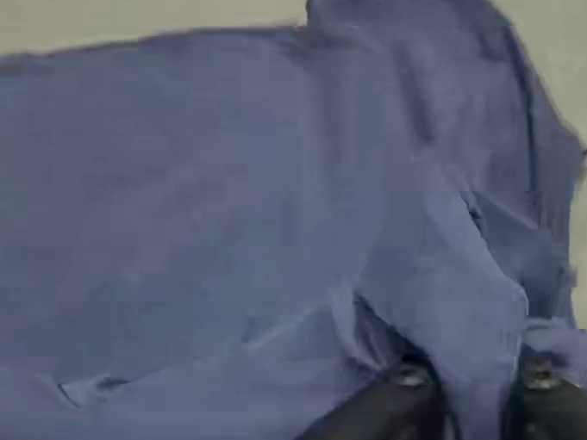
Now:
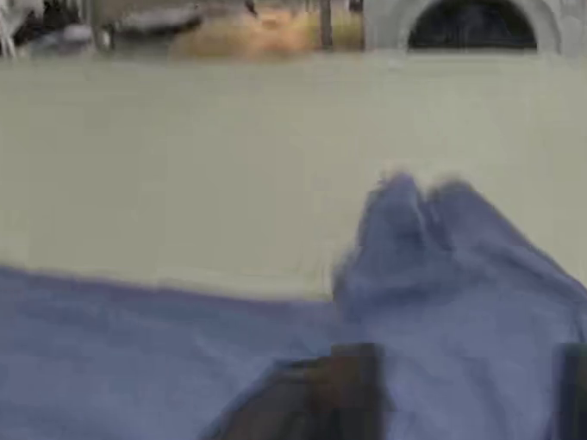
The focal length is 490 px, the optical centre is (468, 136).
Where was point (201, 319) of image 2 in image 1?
[138, 154]
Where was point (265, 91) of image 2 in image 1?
out of view
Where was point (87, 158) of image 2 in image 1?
[66, 30]
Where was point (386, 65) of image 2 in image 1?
out of view
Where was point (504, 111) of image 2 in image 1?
out of view
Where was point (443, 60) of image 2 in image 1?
out of view
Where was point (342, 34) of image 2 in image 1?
out of view
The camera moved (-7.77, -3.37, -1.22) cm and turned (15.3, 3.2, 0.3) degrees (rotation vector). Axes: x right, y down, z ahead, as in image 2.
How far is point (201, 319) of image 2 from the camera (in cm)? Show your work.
Match in image 1: (138, 154)
Lens distortion: too large to triangulate
Depth ≈ 30.1 cm
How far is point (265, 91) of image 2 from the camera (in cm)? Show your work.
Match in image 1: out of view, so can't triangulate
Depth ≈ 71.7 cm
